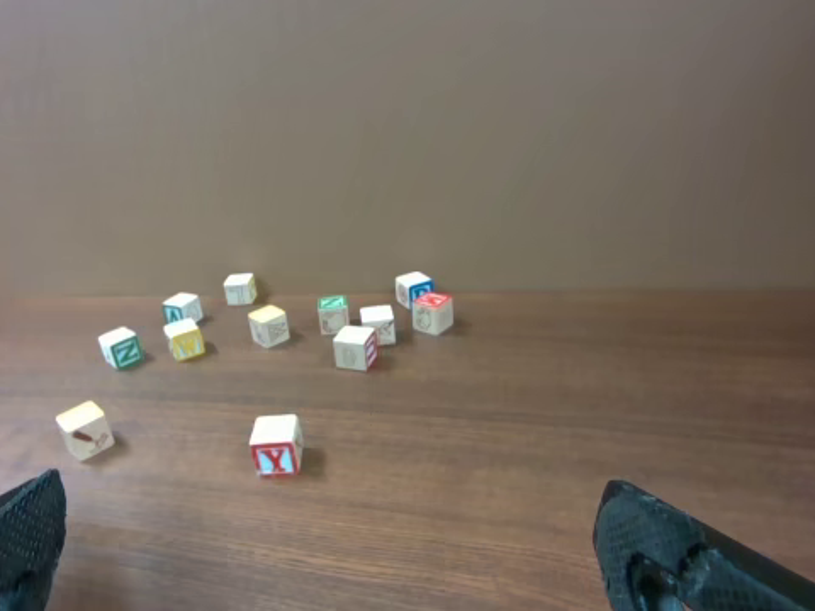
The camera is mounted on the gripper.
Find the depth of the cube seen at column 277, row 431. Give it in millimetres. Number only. 383
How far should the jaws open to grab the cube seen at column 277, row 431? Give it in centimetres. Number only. 3.6
